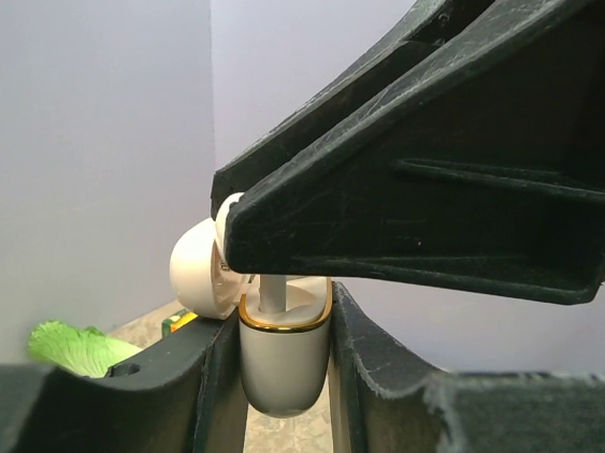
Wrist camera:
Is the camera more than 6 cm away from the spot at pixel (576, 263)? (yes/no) Yes.
